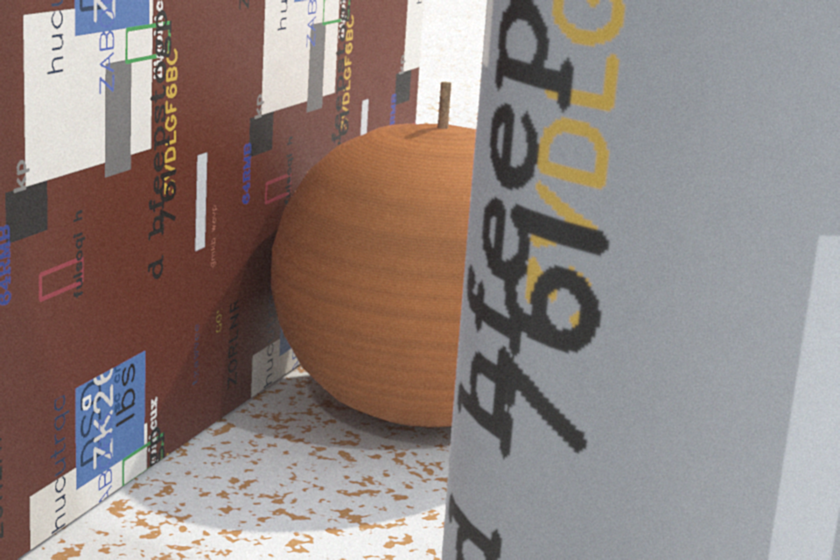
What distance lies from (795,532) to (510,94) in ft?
0.173

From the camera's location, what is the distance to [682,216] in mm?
132

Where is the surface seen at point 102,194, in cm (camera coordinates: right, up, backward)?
(-5.7, 1.5, -25.2)

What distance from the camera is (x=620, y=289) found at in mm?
137

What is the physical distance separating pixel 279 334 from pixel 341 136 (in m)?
0.053

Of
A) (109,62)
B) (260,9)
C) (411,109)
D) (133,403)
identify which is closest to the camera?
(109,62)

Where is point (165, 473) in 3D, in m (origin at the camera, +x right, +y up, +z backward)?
(-0.052, -0.040, -0.285)

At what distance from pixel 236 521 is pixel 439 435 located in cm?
6.2

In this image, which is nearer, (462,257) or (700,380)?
(700,380)

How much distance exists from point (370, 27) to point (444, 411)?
4.34 inches

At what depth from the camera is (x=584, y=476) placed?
143 millimetres

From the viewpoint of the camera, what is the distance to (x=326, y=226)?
291mm

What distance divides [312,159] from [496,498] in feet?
0.633

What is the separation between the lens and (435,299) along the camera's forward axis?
0.282m

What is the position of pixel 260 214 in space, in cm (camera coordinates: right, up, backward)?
(-3.6, 1.5, -31.4)

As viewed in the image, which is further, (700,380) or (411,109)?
(411,109)

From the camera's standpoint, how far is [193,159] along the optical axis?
0.282 m

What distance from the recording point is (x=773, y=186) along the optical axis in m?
0.129

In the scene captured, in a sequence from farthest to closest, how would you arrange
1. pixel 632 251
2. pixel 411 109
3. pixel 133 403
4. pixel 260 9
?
pixel 411 109, pixel 260 9, pixel 133 403, pixel 632 251

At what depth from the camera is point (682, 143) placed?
0.130m

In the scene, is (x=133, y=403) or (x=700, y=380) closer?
(x=700, y=380)

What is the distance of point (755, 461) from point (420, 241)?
15.1 centimetres

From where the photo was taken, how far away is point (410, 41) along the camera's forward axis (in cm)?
38.4
